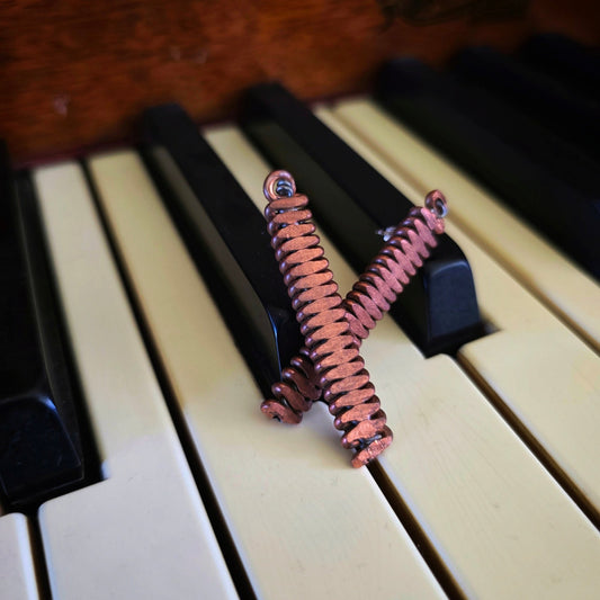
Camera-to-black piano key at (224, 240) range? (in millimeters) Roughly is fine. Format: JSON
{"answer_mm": 200}
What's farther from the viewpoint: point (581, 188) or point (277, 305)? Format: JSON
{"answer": "point (581, 188)"}
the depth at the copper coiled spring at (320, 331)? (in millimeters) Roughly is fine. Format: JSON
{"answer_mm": 174}
